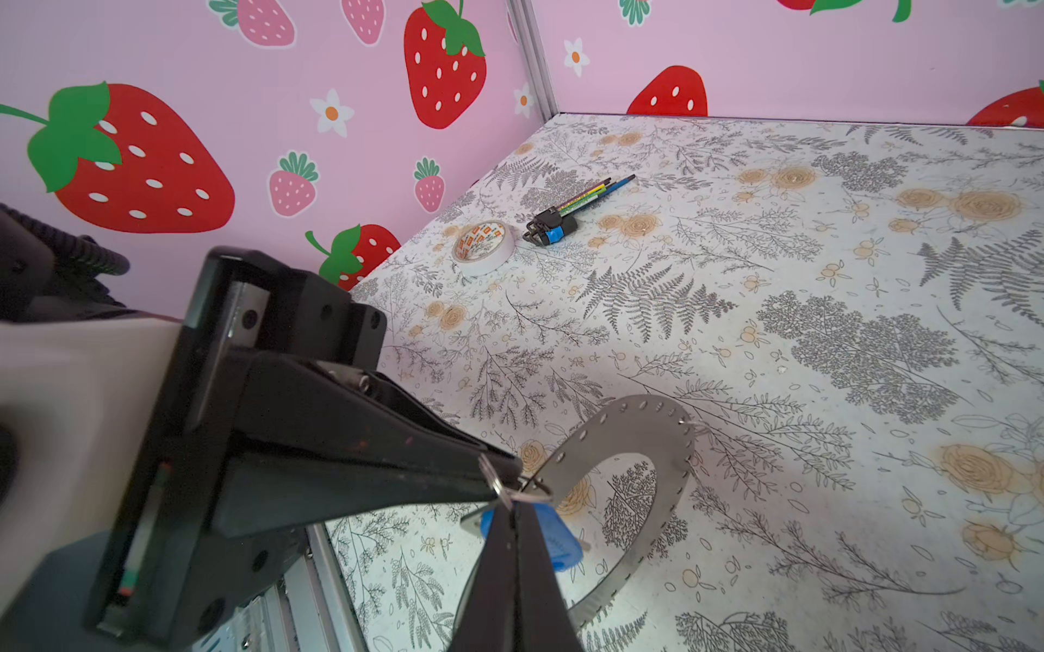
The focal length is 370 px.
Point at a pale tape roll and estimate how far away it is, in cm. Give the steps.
Position in the image: (484, 248)
Edges: (453, 257), (513, 238)
Span in pixels = sqrt((513 - 453)**2 + (257 - 238)**2) = 63 px
True span ~ 9.2 cm
Distance from the camera = focal length * true span / span in pixels = 370 * 9.2 / 63 = 54.0 cm
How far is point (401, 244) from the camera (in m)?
0.727
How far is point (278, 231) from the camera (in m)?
0.593
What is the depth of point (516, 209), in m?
0.594
